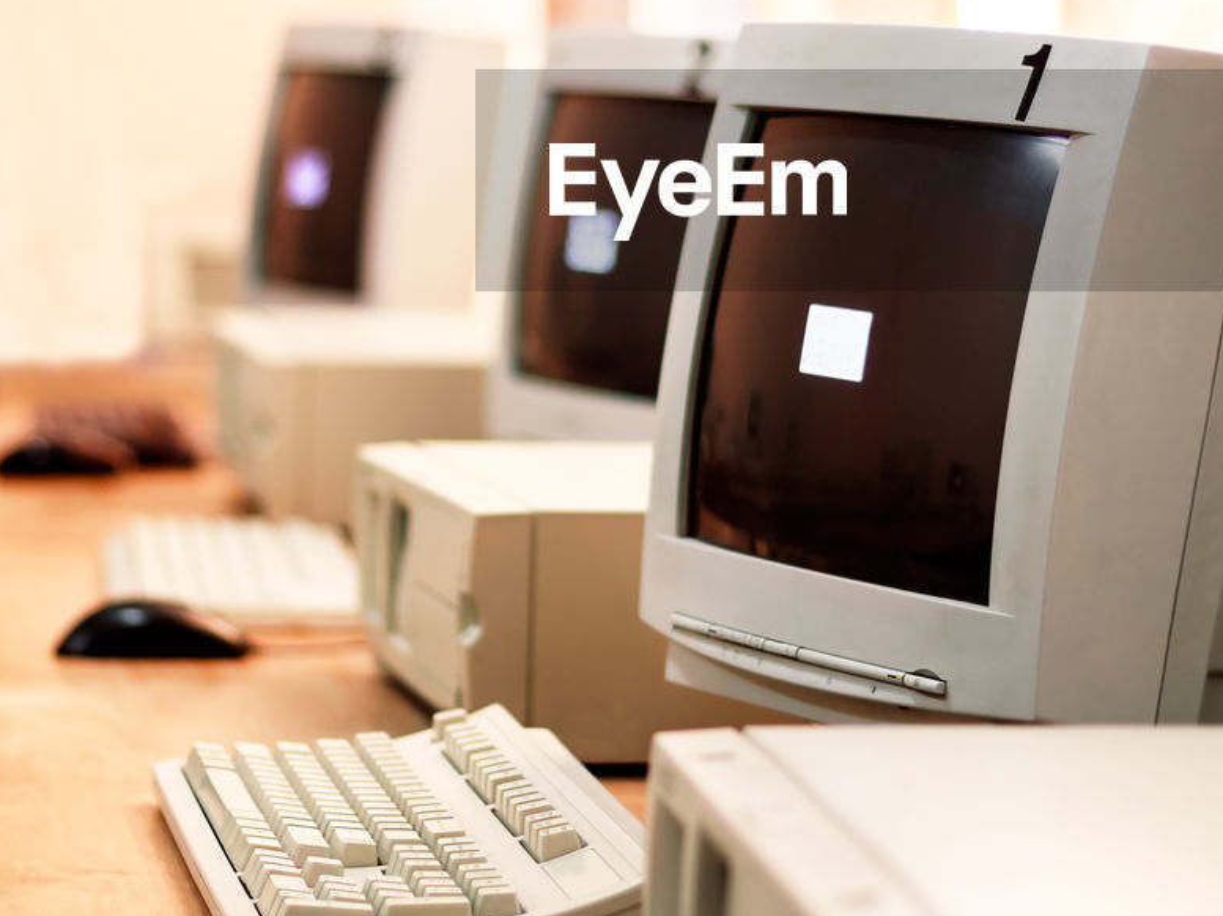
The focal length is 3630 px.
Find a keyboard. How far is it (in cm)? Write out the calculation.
Pixel: (408, 850)
Opposite edges: (173, 834), (641, 867)
Apparent size = √((641 - 173)² + (867 - 834)²) = 469 px
Actual size ≈ 20.9 cm
Depth = focal length · actual size / apparent size = 3630 · 20.9 / 469 = 161.8 cm
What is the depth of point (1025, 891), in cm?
123.8
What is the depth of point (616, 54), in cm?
234.8
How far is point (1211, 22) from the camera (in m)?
1.834
